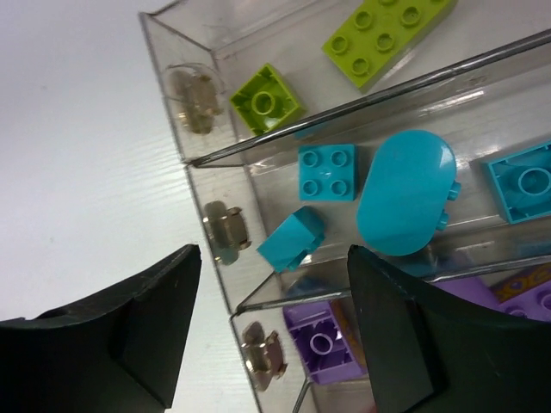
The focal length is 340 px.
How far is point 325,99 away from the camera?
0.21 m

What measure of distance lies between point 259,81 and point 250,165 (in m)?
0.06

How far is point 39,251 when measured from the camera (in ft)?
1.02

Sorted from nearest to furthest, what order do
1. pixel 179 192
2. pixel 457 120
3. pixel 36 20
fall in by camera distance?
pixel 457 120, pixel 179 192, pixel 36 20

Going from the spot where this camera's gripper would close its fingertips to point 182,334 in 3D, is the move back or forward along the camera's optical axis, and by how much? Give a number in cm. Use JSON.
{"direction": "back", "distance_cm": 2.4}

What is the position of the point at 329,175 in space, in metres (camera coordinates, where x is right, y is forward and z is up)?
(0.032, 0.190, 0.017)

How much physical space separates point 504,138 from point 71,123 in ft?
1.01

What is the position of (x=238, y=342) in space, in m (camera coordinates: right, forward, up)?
(-0.017, 0.171, -0.070)

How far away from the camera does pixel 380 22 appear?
17.0 cm

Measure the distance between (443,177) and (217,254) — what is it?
0.12 meters

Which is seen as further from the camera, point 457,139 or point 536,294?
point 457,139

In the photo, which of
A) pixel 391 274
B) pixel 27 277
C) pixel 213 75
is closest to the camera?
pixel 391 274

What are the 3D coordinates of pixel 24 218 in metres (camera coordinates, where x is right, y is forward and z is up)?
(-0.231, 0.313, -0.012)

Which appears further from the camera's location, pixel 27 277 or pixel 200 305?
pixel 27 277

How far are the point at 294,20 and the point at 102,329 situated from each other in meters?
0.20

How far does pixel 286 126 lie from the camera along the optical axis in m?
0.16

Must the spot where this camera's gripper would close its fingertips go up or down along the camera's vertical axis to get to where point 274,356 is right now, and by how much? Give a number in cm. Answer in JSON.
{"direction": "down", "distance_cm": 6.9}

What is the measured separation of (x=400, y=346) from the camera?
0.09 m

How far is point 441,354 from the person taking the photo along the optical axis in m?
0.07

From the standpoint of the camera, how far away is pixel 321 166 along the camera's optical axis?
19.2 cm

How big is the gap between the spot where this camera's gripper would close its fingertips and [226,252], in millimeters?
44

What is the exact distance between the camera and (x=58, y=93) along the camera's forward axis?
10.98 inches

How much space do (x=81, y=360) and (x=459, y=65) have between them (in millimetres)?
151

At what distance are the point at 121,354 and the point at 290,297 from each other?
10.2cm

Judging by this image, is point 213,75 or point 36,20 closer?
point 213,75

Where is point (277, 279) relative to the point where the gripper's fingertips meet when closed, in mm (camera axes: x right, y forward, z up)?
(3, 75, -28)

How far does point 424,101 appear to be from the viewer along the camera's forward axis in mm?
181
